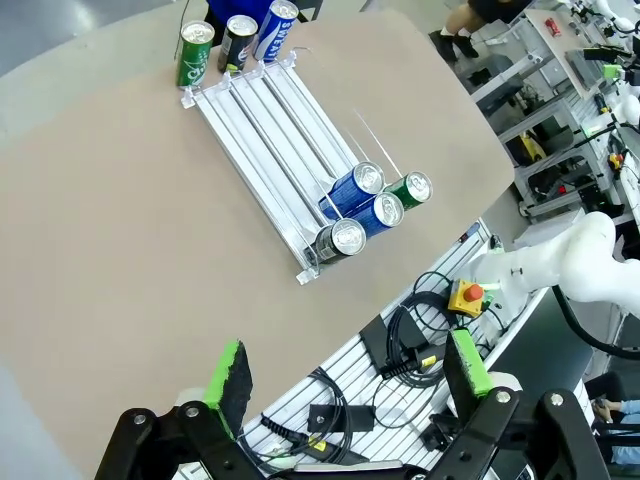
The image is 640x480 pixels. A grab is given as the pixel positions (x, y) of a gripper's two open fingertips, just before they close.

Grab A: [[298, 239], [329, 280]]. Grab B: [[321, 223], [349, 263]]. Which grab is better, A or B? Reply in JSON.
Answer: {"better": "B", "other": "misses"}

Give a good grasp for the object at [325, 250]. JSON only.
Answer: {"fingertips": [[335, 216], [341, 267]]}

